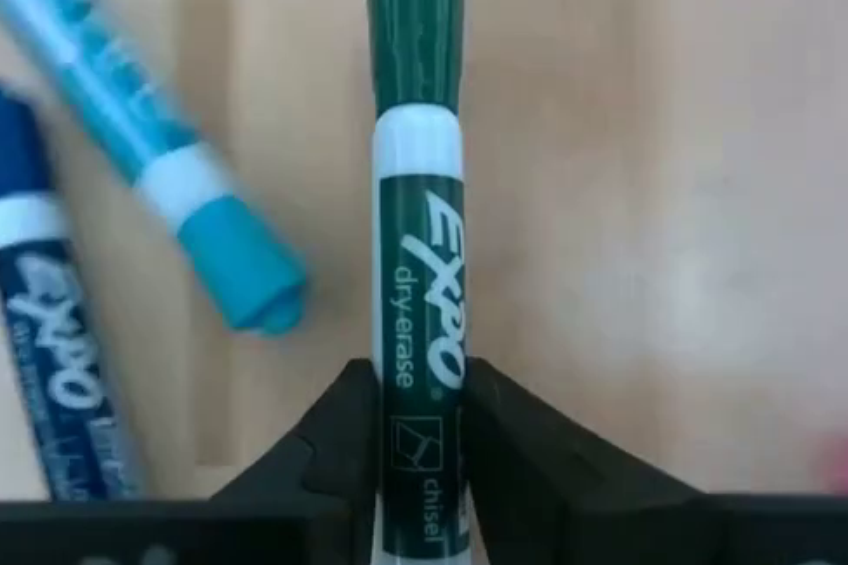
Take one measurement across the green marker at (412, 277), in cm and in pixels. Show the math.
Actual span ≈ 1.5 cm
Endpoints: (375, 278), (463, 277)
Apparent span = √((463 - 375)² + (278 - 277)²) = 88 px
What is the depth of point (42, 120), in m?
0.13
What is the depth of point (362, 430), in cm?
7.5
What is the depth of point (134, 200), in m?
0.13
